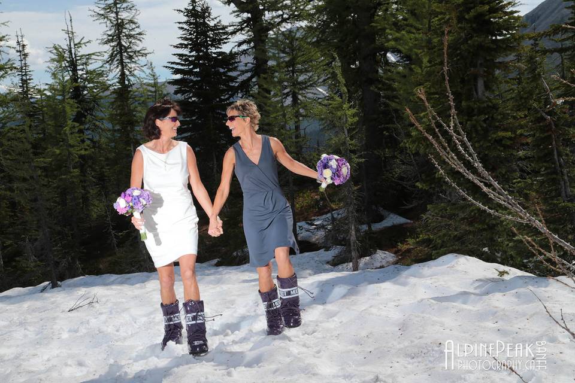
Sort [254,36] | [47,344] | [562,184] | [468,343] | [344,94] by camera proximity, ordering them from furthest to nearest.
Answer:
[254,36]
[344,94]
[562,184]
[47,344]
[468,343]

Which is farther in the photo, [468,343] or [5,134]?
[5,134]

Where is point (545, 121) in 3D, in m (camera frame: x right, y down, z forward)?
(5.55, -1.51, 9.07)

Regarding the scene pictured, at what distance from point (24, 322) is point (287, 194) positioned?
14.6m

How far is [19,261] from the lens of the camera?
27453 mm

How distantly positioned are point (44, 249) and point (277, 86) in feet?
61.8

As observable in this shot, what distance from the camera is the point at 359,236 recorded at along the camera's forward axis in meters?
16.5

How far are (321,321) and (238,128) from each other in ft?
9.04

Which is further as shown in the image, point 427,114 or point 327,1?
point 327,1

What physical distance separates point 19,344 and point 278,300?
12.5 ft

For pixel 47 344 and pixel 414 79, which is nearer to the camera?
pixel 47 344

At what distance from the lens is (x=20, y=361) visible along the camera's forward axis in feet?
17.6

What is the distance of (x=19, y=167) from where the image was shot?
1919 cm

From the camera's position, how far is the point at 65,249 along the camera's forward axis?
25.0 metres

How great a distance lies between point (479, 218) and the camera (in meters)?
9.90

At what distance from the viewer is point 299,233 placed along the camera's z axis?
78.2 feet

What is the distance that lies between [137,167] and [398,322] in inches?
144

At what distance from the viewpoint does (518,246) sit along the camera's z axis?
9.20 metres

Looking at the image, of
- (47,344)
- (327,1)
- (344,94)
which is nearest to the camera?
(47,344)

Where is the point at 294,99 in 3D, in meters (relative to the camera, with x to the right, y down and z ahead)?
(0.36, -4.46, 20.47)

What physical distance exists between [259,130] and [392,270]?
15926mm

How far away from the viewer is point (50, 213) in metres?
27.6

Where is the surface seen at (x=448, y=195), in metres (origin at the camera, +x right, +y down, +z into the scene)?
(5.48, 0.13, 14.33)
